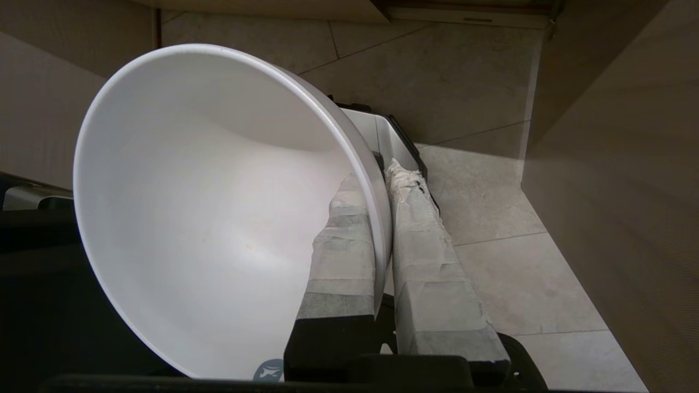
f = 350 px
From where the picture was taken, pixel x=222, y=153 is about sixteen centimetres away.
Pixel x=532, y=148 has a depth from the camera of eighty-seven centimetres.
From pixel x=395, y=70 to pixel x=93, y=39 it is ninety-four centimetres.
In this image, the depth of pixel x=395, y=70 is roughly one hundred six centimetres.
